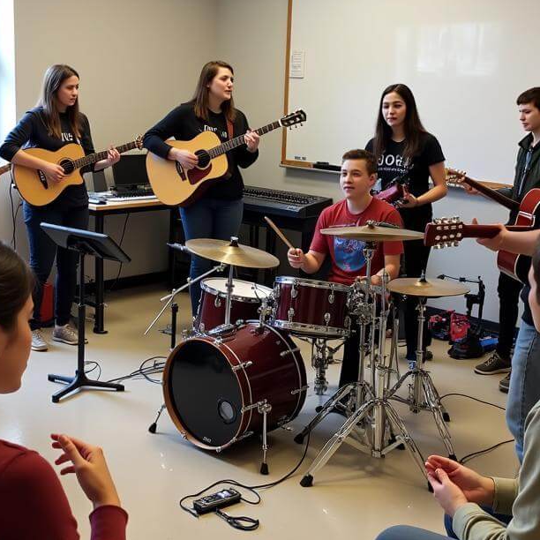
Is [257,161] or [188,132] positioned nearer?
[188,132]

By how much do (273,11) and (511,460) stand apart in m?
3.96

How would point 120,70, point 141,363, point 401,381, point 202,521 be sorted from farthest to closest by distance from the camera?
point 120,70 > point 141,363 > point 401,381 > point 202,521

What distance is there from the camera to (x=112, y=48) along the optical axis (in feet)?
19.7

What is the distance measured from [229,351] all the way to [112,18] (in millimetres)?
3531

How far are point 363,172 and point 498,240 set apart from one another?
1.22 m

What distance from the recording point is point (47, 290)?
5296mm

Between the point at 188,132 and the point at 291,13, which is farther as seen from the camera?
the point at 291,13

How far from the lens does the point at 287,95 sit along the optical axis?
6269mm

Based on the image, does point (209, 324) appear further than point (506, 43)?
No

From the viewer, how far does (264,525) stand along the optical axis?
9.78ft

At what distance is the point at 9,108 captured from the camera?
217 inches

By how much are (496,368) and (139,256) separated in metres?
2.91

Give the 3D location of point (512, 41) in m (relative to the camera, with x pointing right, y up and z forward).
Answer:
(1.45, 1.37, 5.04)

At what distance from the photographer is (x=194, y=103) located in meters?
4.82

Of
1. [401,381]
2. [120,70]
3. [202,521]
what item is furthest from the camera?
[120,70]

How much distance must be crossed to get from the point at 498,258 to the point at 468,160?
225 cm

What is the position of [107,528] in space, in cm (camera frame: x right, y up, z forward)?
(-24, -39, 126)

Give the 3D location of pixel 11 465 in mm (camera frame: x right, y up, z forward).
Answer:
(-313, -236, 1015)

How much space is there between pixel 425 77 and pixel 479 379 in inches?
80.6

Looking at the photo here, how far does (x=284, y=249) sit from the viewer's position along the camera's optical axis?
6.25 meters

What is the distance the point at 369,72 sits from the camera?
577 cm

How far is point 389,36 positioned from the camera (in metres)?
5.62
